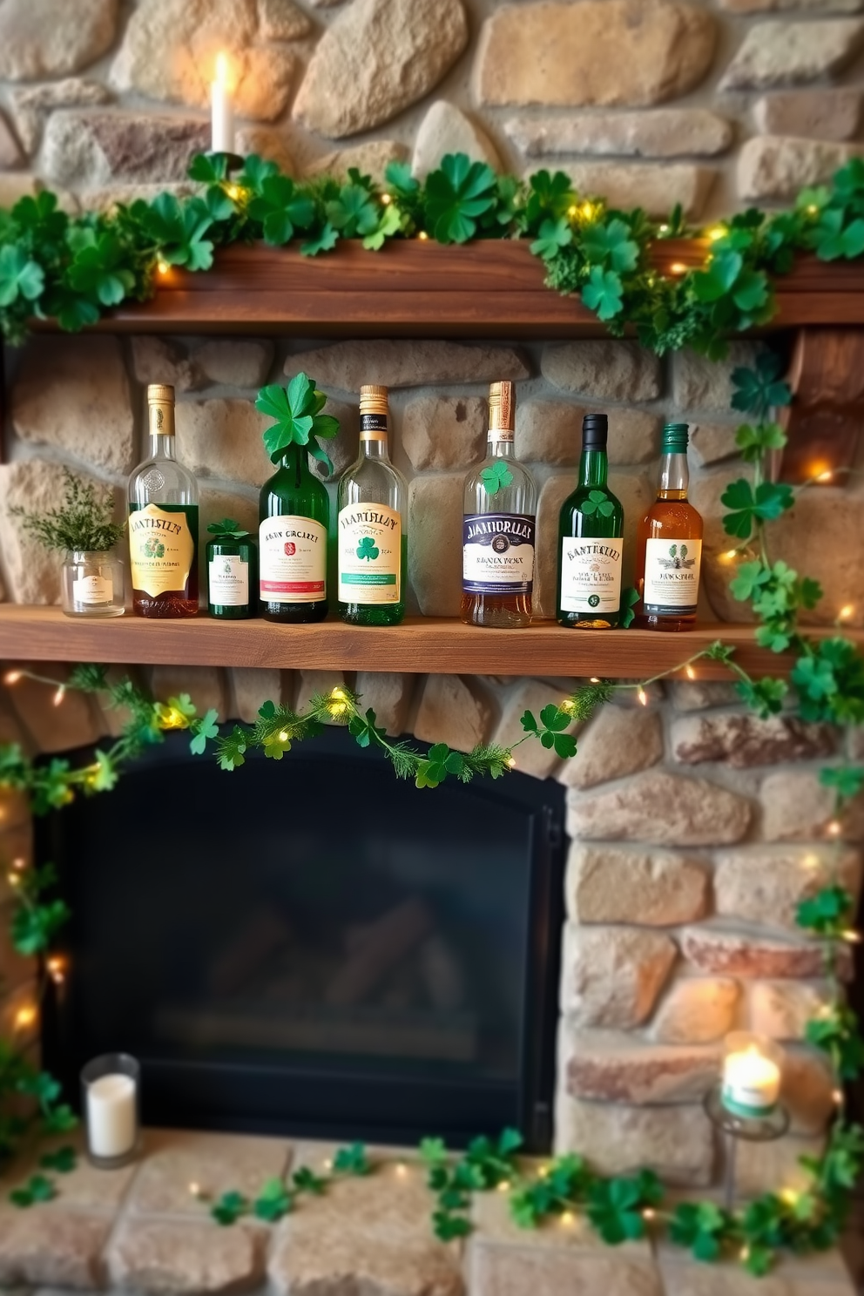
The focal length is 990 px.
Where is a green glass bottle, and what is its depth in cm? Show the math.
Position in the image: (372, 526)
Edge pixels: (372, 387), (372, 624)
Span in pixels = 624 - 387 = 237 px
True span: about 28.4 cm
Depth = focal length * true span / span in pixels = 990 * 28.4 / 237 = 118.6 cm
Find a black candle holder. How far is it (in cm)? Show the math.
Position in the image: (741, 1131)
Edge pixels: (722, 1085), (731, 1210)
Span in pixels = sqrt((731 - 722)^2 + (1210 - 1085)^2) = 125 px
True span: about 15.8 cm
Depth = focal length * true span / span in pixels = 990 * 15.8 / 125 = 125.1 cm
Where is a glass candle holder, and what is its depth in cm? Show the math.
Position in the image: (111, 1110)
Edge pixels: (111, 1054), (111, 1169)
Span in pixels = 1169 - 1054 = 115 px
True span: about 16.1 cm
Depth = focal length * true span / span in pixels = 990 * 16.1 / 115 = 138.6 cm
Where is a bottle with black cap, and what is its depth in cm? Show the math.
Position in the image: (590, 541)
Edge pixels: (588, 629), (596, 414)
Span in pixels = sqrt((596 - 588)^2 + (629 - 414)^2) = 215 px
True span: about 25.6 cm
Depth = focal length * true span / span in pixels = 990 * 25.6 / 215 = 117.9 cm
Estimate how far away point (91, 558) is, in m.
1.213
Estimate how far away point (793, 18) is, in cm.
117.5
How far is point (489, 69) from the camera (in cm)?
119.2
